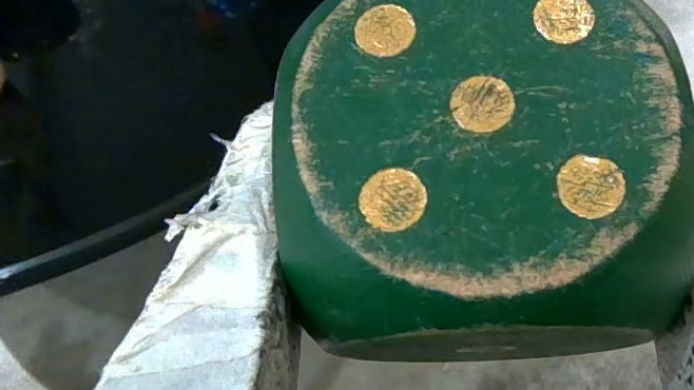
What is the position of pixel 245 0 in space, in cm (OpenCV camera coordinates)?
(-7.5, -14.5, 50.6)

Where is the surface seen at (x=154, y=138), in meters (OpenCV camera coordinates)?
(-0.118, -0.035, 0.431)

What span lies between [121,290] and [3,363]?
0.516 ft

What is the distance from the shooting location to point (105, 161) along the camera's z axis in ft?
1.40

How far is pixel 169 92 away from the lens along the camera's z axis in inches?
17.96

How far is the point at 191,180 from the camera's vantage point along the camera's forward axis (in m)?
0.40

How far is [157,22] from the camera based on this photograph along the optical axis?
1.673ft

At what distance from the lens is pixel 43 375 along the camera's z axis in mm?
858

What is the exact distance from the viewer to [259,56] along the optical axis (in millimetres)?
461

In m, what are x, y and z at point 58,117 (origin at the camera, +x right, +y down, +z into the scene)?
(-0.189, -0.052, 0.463)

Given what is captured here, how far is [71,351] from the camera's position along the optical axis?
2.856ft

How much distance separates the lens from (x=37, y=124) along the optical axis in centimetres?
46.3

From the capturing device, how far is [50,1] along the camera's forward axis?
557mm
